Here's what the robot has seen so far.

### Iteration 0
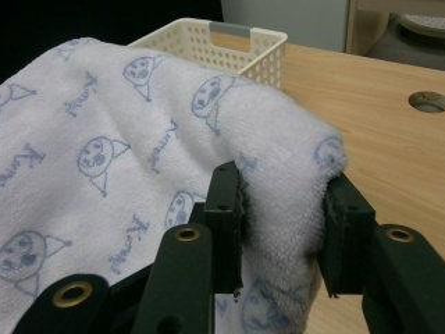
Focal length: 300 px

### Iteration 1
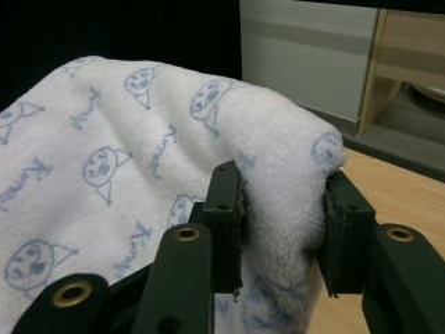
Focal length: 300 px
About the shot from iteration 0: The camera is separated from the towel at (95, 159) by fourteen centimetres.
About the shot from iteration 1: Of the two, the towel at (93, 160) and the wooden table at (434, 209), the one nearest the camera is the towel.
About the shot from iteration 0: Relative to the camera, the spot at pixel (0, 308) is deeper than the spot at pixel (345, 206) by four centimetres.
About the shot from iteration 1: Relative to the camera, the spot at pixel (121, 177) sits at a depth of fourteen centimetres.
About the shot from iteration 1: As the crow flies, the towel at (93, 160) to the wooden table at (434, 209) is forty-two centimetres.
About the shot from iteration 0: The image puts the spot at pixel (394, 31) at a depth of one hundred sixty-seven centimetres.
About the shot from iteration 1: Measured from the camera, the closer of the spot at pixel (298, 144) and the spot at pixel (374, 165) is the spot at pixel (298, 144).
